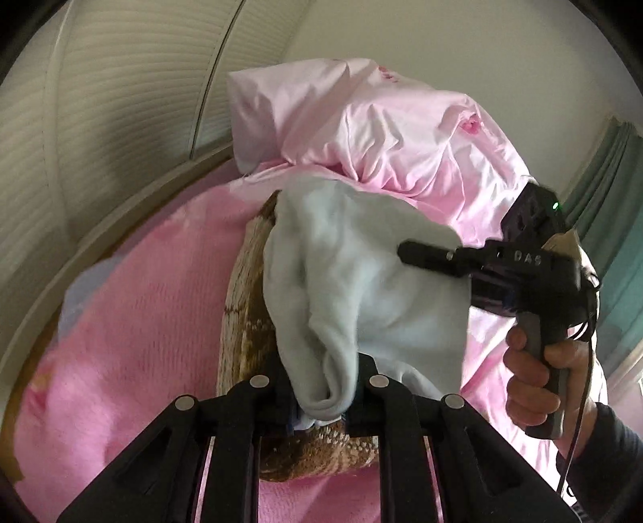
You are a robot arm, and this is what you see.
What's the depth of point (372, 93) in this frame? Round it.
29 cm

Need to know if the pink blanket at (140, 322) is further from the camera than point (493, 326).
no

Please tell me the depth of point (324, 433) as seen from the camera. Round it.
9 cm

